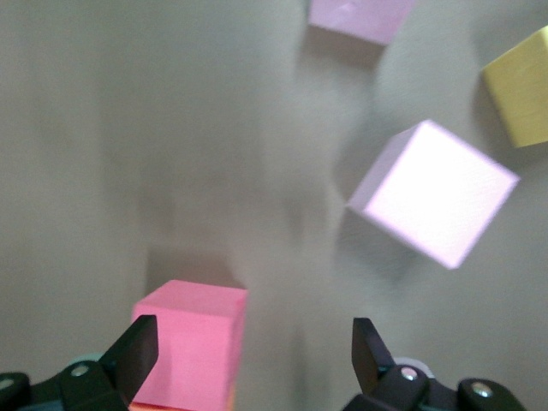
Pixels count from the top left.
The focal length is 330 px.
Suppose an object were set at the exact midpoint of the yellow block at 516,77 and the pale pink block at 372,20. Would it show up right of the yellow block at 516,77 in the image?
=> no
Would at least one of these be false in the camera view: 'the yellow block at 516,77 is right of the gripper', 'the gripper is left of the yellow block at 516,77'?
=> no
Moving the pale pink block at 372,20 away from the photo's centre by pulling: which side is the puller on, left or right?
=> right
